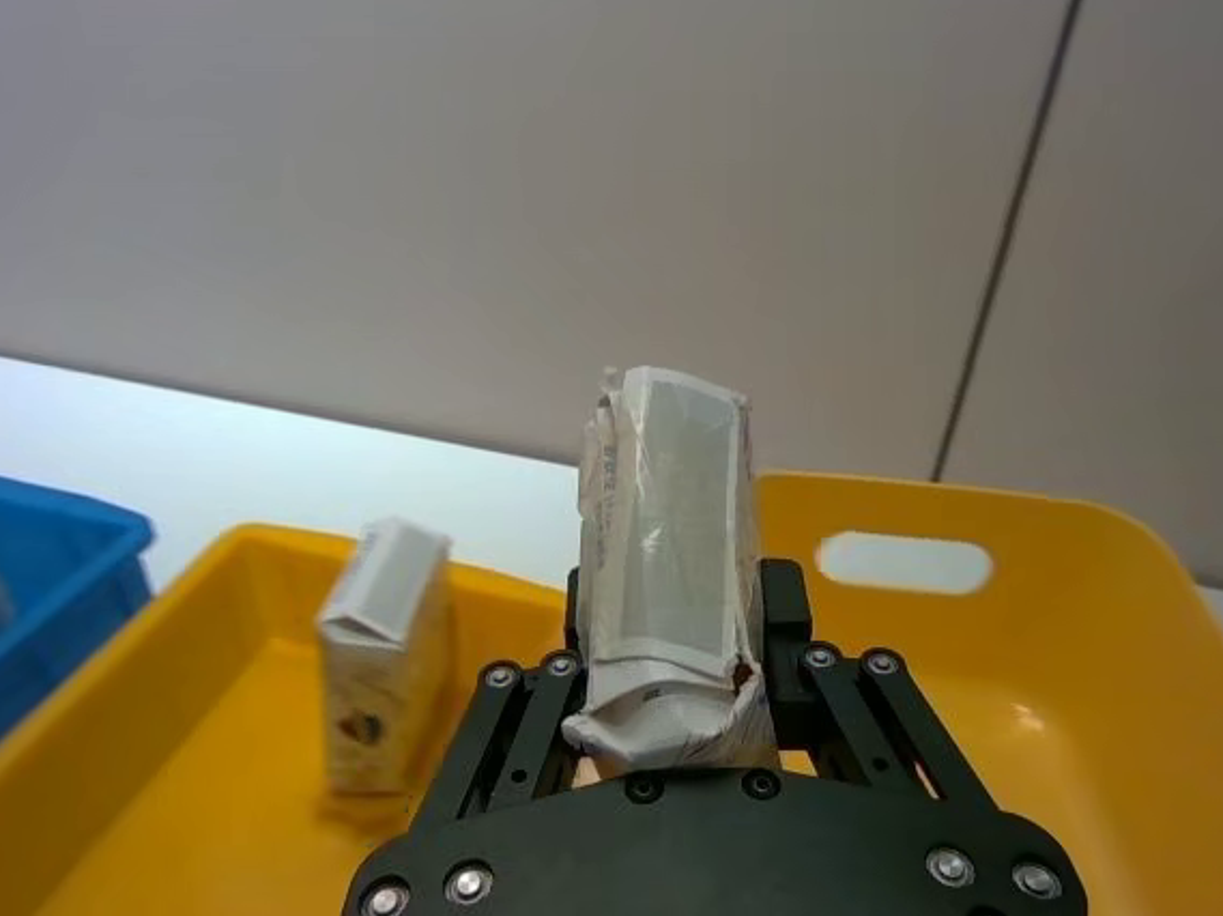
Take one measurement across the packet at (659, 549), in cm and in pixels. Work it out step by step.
Actual span ≈ 6.2 cm
Edges: (651, 368), (670, 763)
Apparent span = √((670 - 651)² + (763 - 368)²) = 395 px
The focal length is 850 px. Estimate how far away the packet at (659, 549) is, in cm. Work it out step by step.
Distance from the camera = focal length · actual span / apparent span = 850 · 6.2 / 395 = 13.3 cm
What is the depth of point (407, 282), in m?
0.526
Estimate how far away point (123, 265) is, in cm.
56.8
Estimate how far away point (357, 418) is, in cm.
60.1
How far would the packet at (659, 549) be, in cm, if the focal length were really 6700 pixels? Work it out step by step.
Distance from the camera = focal length · actual span / apparent span = 6700 · 6.2 / 395 = 105.2 cm
